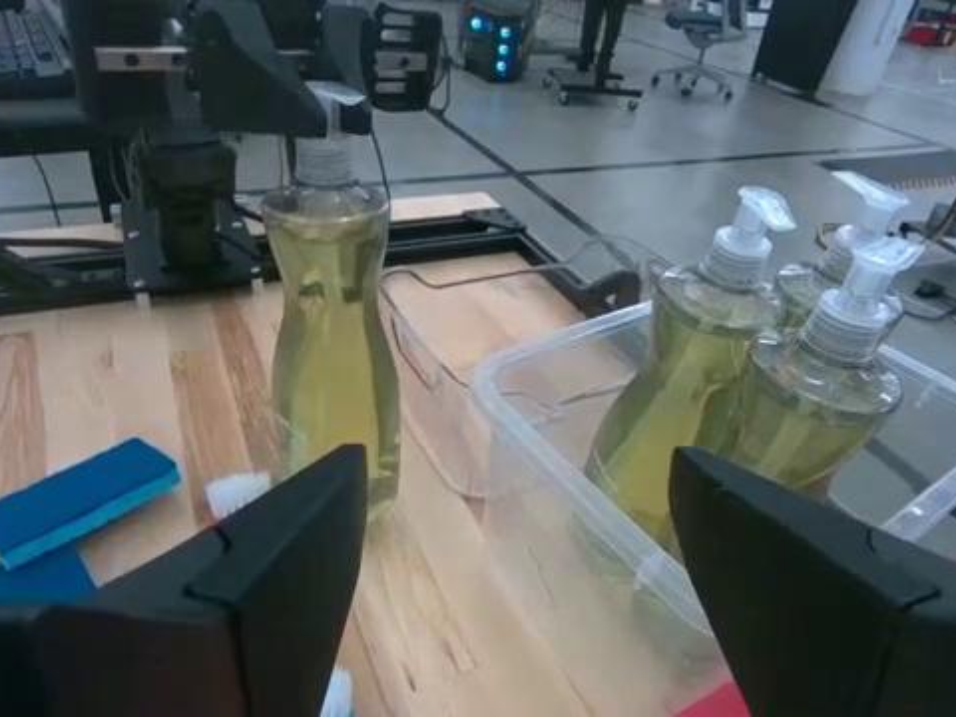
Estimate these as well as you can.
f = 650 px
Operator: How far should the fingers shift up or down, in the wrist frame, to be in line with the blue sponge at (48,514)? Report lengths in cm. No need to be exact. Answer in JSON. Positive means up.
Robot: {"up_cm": -17}
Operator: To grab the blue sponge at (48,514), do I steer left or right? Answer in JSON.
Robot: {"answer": "left"}
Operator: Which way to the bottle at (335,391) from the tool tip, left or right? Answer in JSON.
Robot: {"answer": "left"}
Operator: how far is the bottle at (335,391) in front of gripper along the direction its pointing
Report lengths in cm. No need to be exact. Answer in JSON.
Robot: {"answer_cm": 22}
